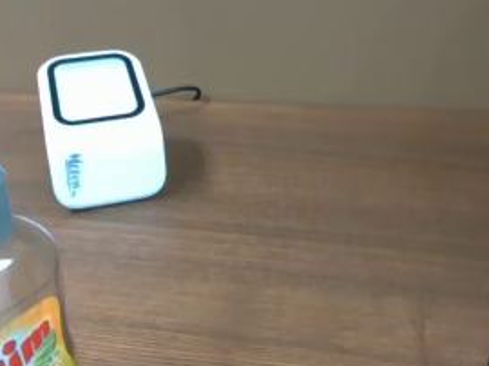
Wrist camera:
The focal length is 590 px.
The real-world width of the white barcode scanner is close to 8.7cm.
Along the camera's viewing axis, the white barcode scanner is 46.4cm out.
